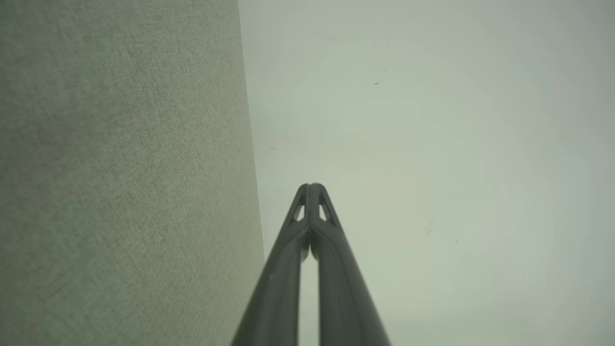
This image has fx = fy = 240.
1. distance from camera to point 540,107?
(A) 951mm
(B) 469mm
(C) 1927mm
(B)
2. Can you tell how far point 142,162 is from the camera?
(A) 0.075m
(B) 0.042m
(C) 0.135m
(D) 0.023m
(C)
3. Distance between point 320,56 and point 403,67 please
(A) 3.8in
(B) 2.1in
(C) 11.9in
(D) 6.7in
(D)
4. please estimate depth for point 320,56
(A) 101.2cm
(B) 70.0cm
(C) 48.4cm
(C)
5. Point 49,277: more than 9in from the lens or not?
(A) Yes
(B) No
(B)
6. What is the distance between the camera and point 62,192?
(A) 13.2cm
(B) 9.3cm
(B)
